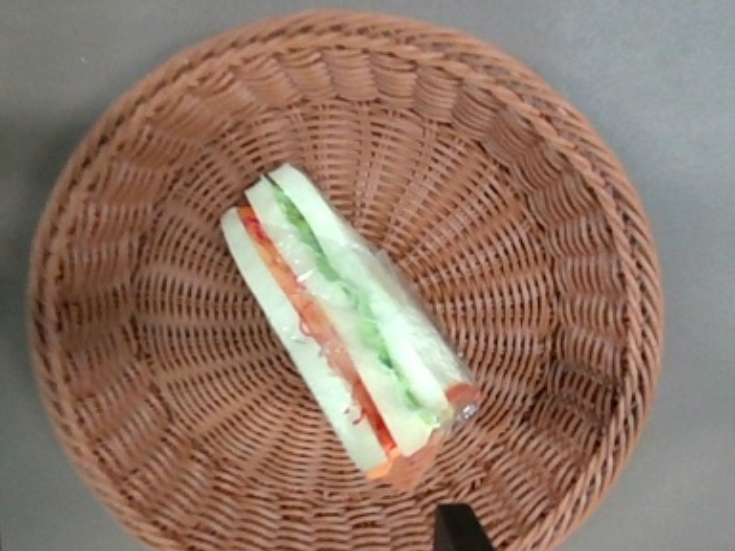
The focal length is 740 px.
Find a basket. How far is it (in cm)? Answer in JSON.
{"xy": [113, 372], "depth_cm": 38.3}
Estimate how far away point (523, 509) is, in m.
0.366
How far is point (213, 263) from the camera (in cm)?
37.6
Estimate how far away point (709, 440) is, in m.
0.400
